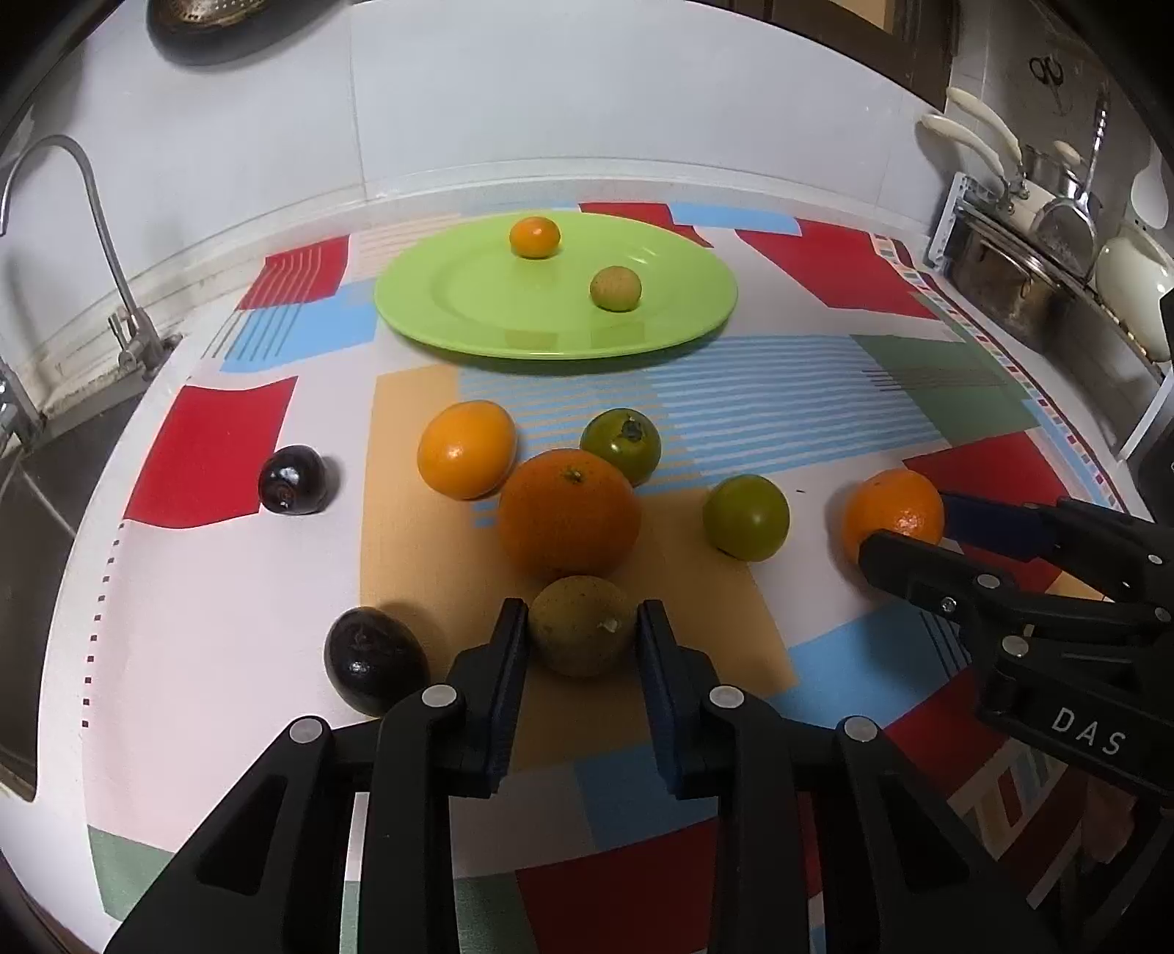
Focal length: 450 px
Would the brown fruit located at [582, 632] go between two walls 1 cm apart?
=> nope
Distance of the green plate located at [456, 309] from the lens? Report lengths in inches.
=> 9.1 in
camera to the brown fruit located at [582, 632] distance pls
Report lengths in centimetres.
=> 10.3 cm
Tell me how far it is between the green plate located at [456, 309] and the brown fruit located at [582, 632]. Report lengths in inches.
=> 7.9 in
